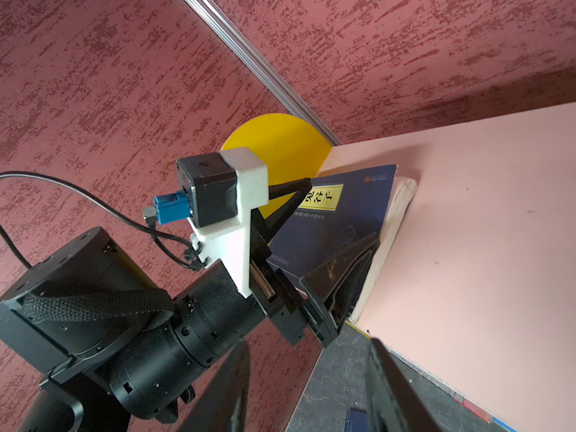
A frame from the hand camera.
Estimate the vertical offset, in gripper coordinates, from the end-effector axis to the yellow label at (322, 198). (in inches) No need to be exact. 3 in down
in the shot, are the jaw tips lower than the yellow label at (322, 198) yes
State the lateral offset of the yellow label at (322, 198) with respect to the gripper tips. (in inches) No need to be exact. 1 in right
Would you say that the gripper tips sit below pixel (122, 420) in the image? no
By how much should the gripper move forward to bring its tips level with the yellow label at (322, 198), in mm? ~243 mm
